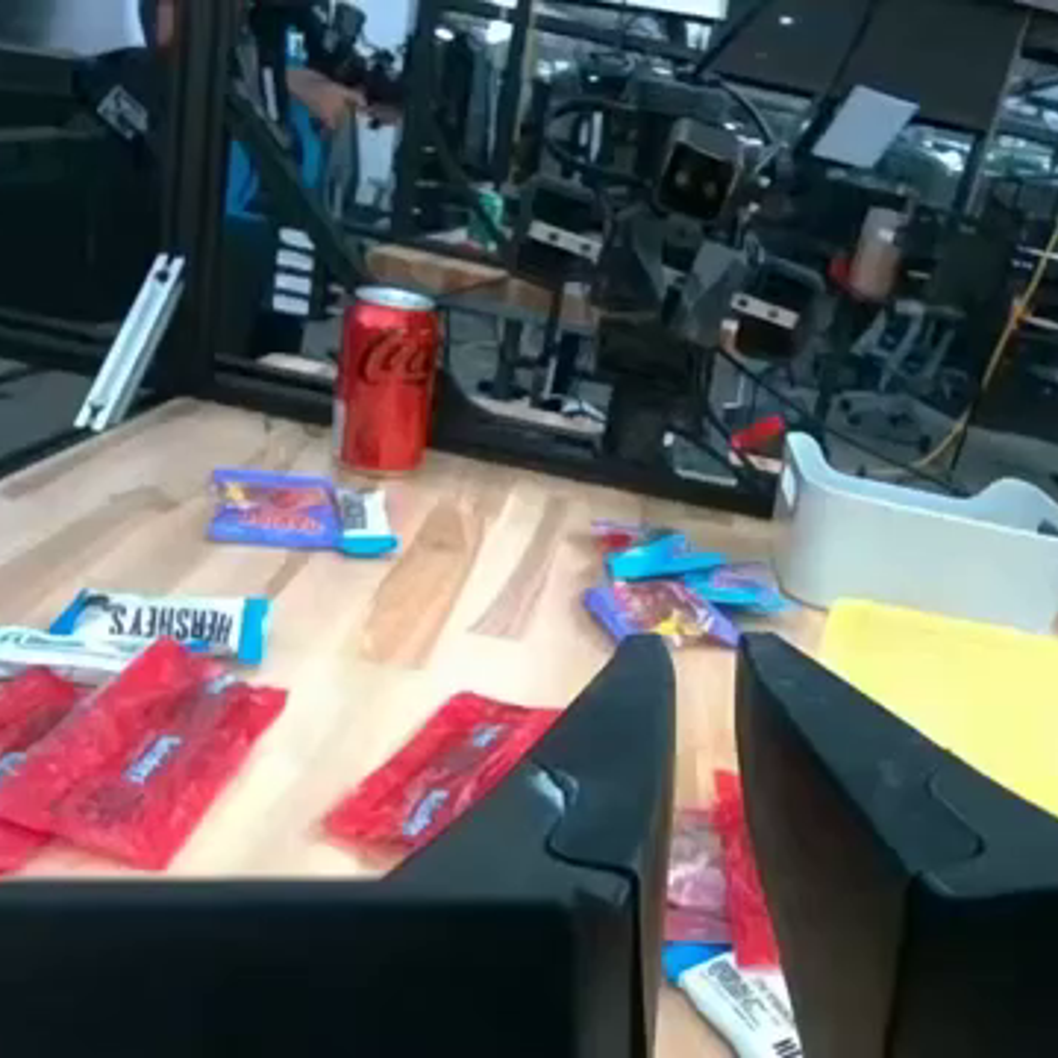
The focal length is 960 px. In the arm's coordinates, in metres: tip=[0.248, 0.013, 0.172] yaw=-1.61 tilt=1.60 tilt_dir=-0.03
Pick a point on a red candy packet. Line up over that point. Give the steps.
Red candy packet: at (477, 736)
Going straight down, the gripper lands: below the image
Offset right in the image ~ -0.043 m
Offset up in the image ~ 0.255 m
Image right, in the arm's axes = (cos(yaw), sin(yaw)) = (cos(-1.61), sin(-1.61)) = (-0.039, -0.999)
Image up, in the arm's axes = (-sin(yaw), cos(yaw)) = (0.999, -0.039)
Move = offset right * image right + offset up * image up = -0.043 * (-0.039, -0.999) + 0.255 * (0.999, -0.039) = (0.256, 0.033) m
Target = tip + move = (0.248, 0.013) + (0.256, 0.033) = (0.504, 0.046) m
Length of the move = sqrt(0.256**2 + 0.033**2) = 0.258 m
Lined up already (within 0.02 m)? 0.258 >= 0.02, so no
